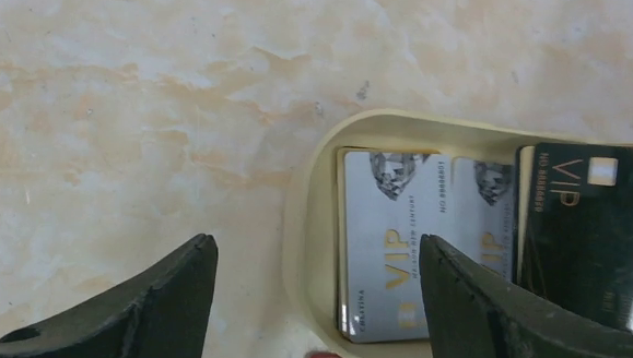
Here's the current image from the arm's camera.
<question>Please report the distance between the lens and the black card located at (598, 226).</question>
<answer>18.7 centimeters.</answer>
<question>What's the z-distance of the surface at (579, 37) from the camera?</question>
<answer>27.8 centimeters.</answer>
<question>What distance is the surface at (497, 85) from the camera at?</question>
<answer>25.8 centimeters.</answer>
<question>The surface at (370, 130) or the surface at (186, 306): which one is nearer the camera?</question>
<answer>The surface at (186, 306).</answer>
